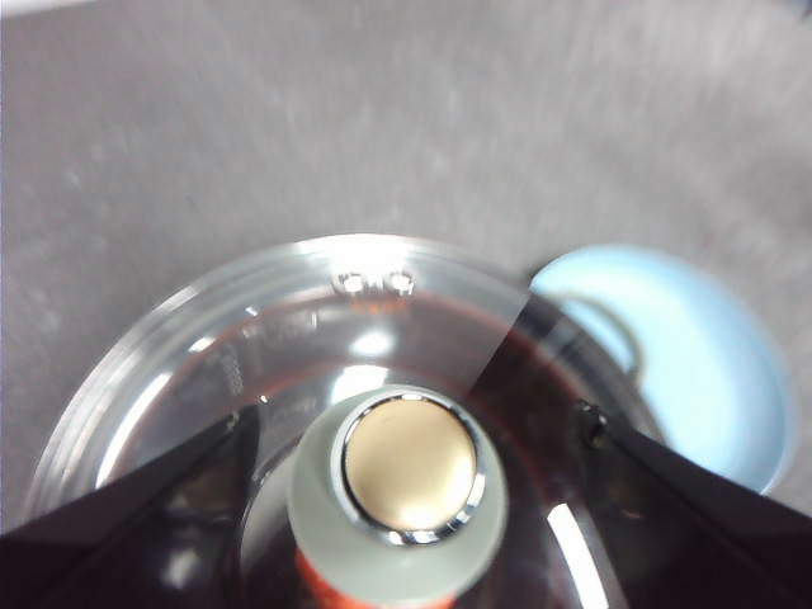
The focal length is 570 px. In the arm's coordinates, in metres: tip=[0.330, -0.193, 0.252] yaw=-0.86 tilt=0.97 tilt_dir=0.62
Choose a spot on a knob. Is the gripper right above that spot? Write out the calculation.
Knob: at (407, 463)
Spot straight below the gripper: (399, 507)
Offset right in the image: about 0.003 m
Offset up in the image: about 0.012 m
Image right, in the arm's axes = (cos(yaw), sin(yaw)) = (cos(-0.86), sin(-0.86)) = (0.652, -0.758)
Image up, in the arm's axes = (-sin(yaw), cos(yaw)) = (0.758, 0.652)
Move = offset right * image right + offset up * image up = 0.003 * (0.652, -0.758) + 0.012 * (0.758, 0.652) = (0.011, 0.006) m
New position = tip + move = (0.330, -0.193) + (0.011, 0.006) = (0.341, -0.187) m
Length of the move = sqrt(0.011^2 + 0.006^2) = 0.013 m
Lined up (within 0.02 m)? 0.013 < 0.02, so yes
